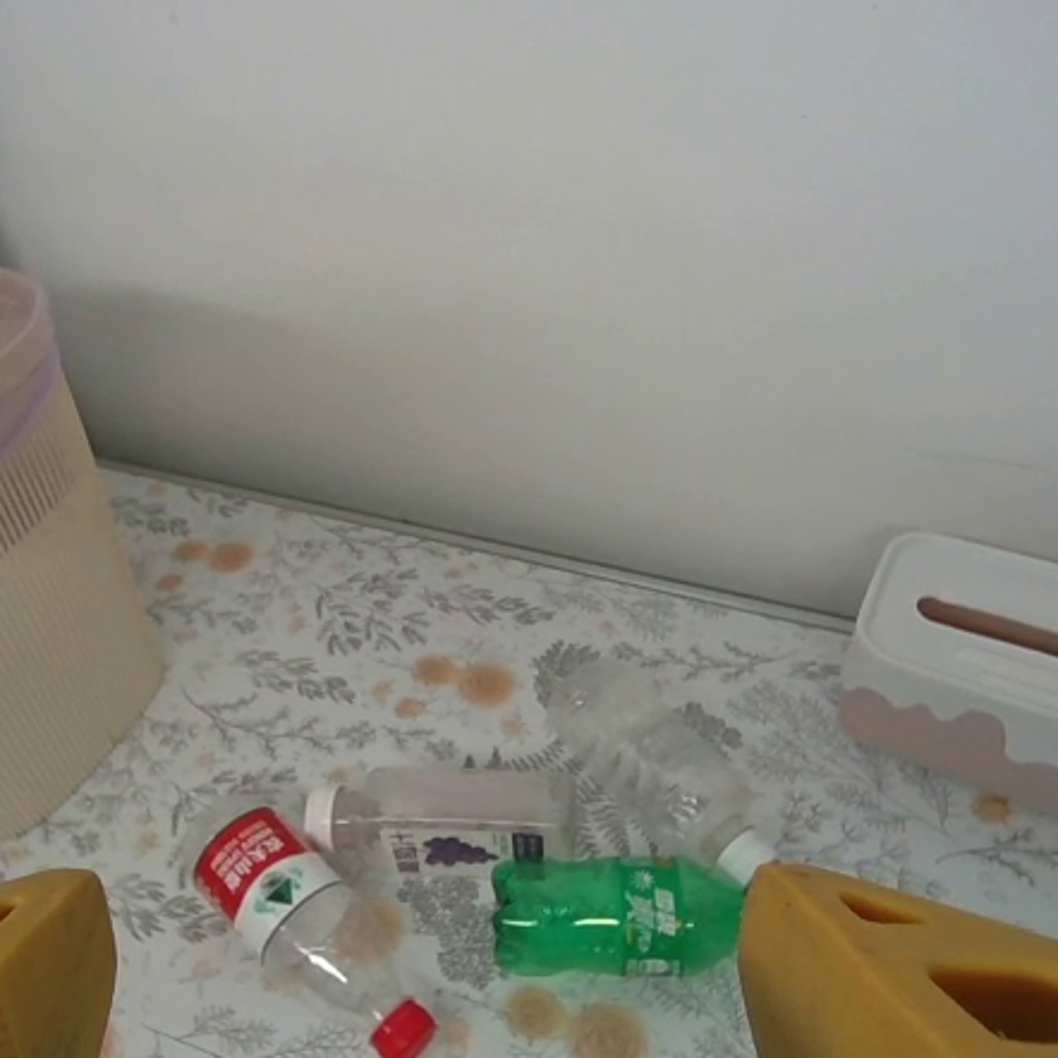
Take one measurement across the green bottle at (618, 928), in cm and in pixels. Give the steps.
Real span ≈ 5.8 cm
Edges: (618, 858), (618, 975)
Apparent span = 975 - 858 = 117 px
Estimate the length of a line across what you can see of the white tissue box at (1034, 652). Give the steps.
Real span ≈ 14.5 cm
Edges: (998, 792), (1057, 565)
Apparent span = √((1057 - 998)² + (792 - 565)²) = 235 px
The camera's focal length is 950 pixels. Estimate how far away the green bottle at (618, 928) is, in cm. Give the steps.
Distance = focal length · real span / apparent span = 950 · 5.8 / 117 = 47.1 cm
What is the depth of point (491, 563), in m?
0.764
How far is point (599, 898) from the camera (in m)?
0.487
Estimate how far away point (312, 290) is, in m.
0.747
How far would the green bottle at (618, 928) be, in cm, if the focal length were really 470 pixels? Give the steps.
Distance = focal length · real span / apparent span = 470 · 5.8 / 117 = 23.3 cm
